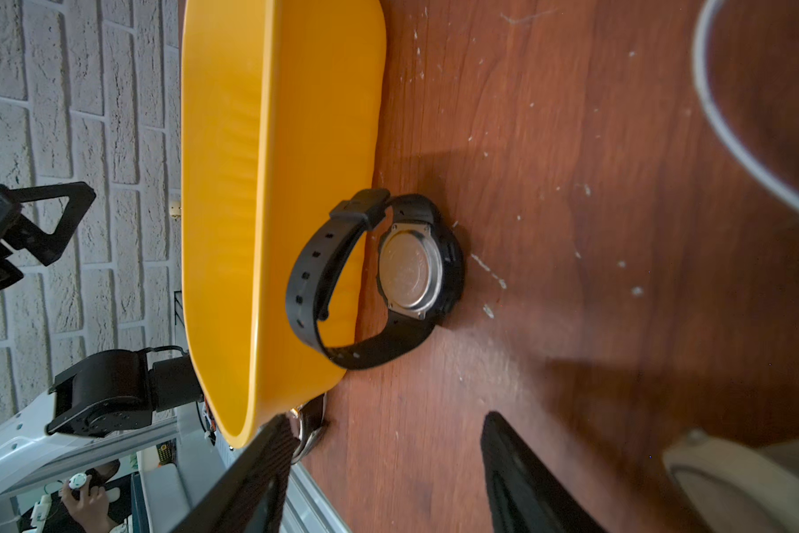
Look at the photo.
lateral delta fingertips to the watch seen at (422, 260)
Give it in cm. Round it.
Estimate: 1 cm to the right.

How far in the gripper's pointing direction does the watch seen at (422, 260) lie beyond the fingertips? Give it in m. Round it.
About 0.04 m.

